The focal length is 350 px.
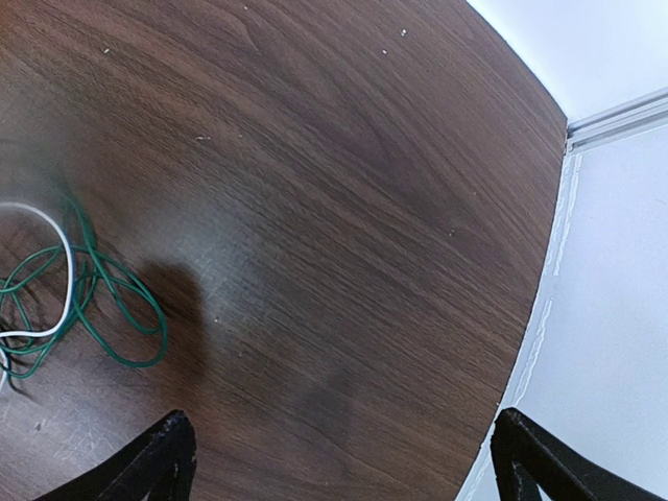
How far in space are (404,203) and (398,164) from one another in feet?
0.08

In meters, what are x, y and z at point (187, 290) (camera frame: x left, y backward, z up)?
(0.072, -0.157, -0.020)

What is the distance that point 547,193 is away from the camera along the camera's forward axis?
0.983 feet

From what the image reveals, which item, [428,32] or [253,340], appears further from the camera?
[428,32]

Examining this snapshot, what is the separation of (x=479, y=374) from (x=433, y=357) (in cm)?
4.9

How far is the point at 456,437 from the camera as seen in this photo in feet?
0.71

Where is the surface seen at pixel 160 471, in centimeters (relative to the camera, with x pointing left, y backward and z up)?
(4.6, -7.0, -5.7)

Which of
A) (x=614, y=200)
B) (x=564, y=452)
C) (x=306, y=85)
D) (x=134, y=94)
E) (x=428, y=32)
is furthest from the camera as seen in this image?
(x=614, y=200)

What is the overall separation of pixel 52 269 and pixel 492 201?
0.944ft

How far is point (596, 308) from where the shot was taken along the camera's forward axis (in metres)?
0.27

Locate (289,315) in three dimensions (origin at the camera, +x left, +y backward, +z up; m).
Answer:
(0.025, -0.177, -0.034)

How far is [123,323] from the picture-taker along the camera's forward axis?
141 mm

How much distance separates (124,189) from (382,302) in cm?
15.2

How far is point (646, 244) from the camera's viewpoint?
248 millimetres

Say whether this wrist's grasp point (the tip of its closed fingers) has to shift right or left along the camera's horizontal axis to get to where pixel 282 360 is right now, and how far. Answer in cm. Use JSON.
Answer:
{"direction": "left", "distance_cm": 3.0}

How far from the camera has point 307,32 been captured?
20.3cm

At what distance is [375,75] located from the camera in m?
0.22

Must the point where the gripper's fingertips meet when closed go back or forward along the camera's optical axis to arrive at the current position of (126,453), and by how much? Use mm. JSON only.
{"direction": "back", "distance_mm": 28}

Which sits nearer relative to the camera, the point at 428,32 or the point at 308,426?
the point at 308,426

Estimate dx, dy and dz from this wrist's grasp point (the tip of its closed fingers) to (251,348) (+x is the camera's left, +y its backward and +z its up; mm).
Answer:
(45, -74, 5)

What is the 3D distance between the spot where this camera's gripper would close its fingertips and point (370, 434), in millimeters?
112

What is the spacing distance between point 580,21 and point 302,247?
0.38 m

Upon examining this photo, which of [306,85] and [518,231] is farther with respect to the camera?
[518,231]

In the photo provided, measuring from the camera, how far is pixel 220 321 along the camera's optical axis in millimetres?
162

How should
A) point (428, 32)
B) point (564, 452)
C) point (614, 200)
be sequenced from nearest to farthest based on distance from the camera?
point (564, 452)
point (428, 32)
point (614, 200)

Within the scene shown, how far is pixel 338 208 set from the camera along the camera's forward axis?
0.20 meters

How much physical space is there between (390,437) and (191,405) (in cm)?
11.9
